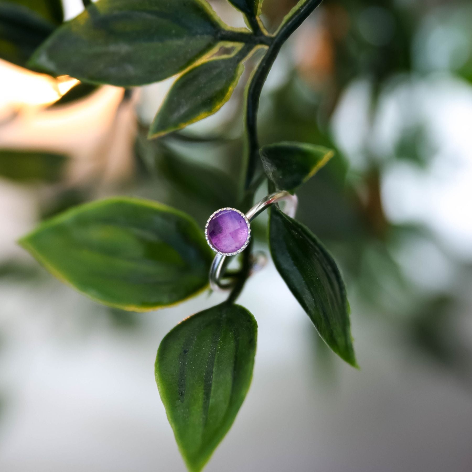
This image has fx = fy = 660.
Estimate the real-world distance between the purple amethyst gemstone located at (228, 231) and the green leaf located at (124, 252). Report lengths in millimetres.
22mm
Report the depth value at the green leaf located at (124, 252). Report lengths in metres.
0.108m
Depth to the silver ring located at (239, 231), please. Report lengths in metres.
0.094m
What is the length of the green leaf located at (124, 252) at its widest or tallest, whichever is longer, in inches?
1.2in
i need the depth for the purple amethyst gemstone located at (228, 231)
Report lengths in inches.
3.7in
